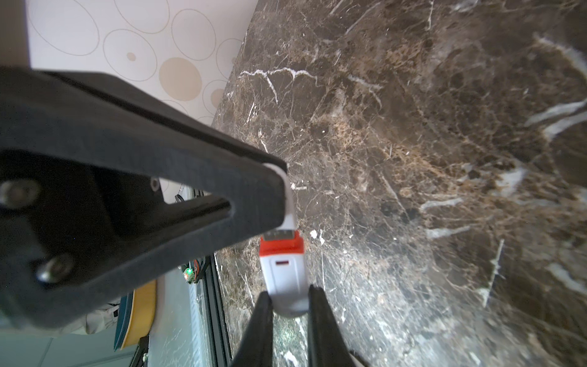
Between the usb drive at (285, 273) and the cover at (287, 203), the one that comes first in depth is the cover.
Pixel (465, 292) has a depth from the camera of 11.9 cm.
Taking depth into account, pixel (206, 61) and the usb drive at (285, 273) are 63.9 cm apart.
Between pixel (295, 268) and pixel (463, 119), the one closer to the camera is pixel (295, 268).
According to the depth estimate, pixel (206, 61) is 56.8 cm from the camera.
